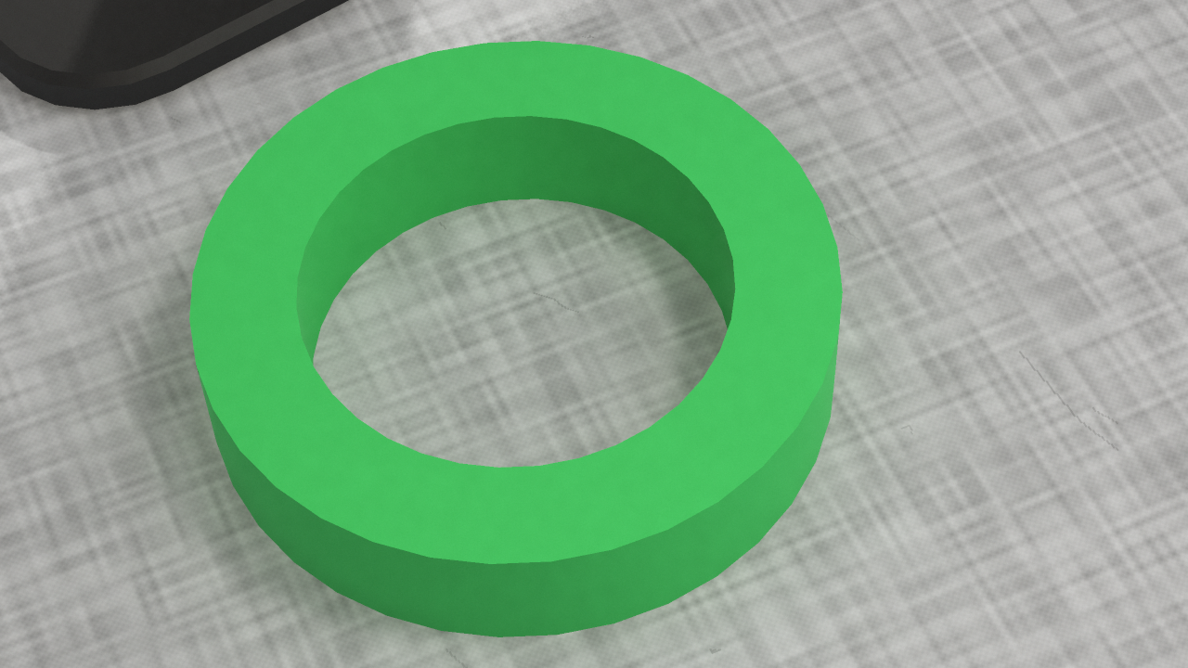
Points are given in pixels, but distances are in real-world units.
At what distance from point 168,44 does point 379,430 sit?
0.313 feet

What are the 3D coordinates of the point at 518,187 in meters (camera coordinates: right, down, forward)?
(-0.014, -0.028, 0.479)

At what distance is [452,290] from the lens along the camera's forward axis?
0.470 meters

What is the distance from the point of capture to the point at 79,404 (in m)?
0.457

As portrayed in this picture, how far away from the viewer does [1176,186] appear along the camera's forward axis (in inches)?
18.89

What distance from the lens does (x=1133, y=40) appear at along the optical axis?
1.646ft

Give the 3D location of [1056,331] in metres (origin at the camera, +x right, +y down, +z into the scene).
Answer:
(0.084, 0.000, 0.461)

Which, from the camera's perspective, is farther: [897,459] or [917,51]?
[917,51]

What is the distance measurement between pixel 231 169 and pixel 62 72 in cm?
3.8

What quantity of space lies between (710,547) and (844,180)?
0.302ft

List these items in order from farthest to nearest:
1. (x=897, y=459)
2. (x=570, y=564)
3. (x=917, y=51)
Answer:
(x=917, y=51) → (x=897, y=459) → (x=570, y=564)

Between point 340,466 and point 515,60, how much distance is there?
0.305 ft

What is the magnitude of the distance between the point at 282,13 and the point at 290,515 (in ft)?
0.405

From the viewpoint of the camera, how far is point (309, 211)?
1.479 ft

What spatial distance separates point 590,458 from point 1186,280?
123 millimetres

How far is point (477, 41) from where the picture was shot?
0.506 meters

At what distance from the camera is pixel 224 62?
0.501m

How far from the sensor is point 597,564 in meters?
0.411

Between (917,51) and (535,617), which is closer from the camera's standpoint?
(535,617)

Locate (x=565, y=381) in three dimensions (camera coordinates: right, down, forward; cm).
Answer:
(-0.5, 0.9, 45.7)

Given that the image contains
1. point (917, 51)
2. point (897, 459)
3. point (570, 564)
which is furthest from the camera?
point (917, 51)

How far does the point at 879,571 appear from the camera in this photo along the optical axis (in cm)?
43.3

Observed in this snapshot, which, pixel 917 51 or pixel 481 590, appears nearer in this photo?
pixel 481 590
